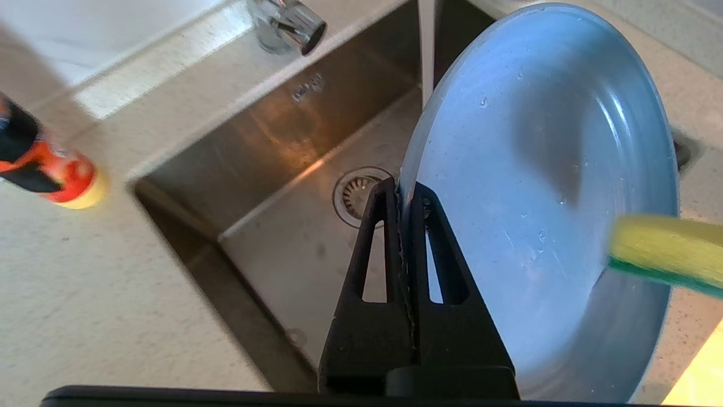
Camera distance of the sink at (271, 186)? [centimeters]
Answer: About 61 cm from the camera.
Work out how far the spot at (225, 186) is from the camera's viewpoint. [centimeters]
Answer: About 53 cm from the camera.
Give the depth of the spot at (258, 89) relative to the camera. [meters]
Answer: Roughly 0.46 m.
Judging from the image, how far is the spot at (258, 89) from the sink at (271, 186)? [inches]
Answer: Roughly 8 in.
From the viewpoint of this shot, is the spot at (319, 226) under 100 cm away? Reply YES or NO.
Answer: YES.
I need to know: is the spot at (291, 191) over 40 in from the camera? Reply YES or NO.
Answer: NO.
